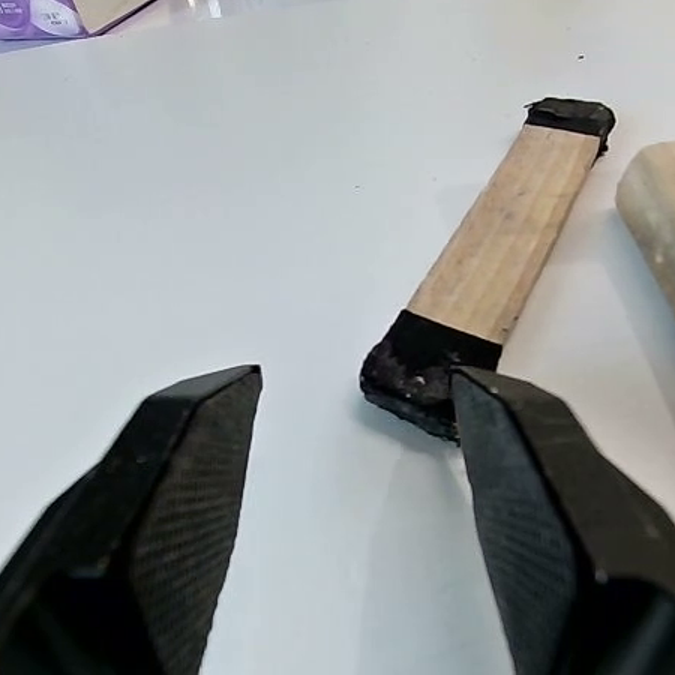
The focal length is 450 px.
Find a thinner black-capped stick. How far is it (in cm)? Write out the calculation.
Pixel: (458, 318)
Opposite edges: (453, 234), (534, 280)
Size in the image = sqrt((534 - 453)**2 + (280 - 234)**2) = 93 px
Physical size ~ 2.6 cm
Distance = focal length * physical size / size in the image = 450 * 2.6 / 93 = 12.6 cm
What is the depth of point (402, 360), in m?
0.110
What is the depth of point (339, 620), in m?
0.085
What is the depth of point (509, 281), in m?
0.120
